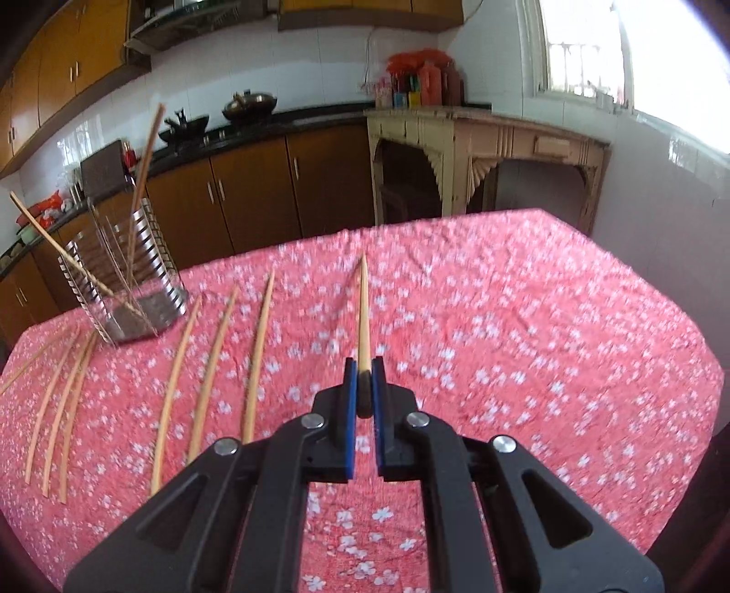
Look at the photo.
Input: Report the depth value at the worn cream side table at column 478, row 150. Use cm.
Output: Roughly 60.1 centimeters.
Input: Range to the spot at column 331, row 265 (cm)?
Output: Approximately 34.0 centimeters.
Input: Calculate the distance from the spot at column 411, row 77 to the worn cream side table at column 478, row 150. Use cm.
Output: Approximately 134.1 centimeters.
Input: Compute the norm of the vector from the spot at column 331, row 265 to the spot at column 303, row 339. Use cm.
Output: Just about 12.4 centimeters.
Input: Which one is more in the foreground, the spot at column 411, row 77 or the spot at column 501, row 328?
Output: The spot at column 501, row 328 is closest.
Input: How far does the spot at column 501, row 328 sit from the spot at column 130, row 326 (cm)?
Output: I get 40.5 centimeters.
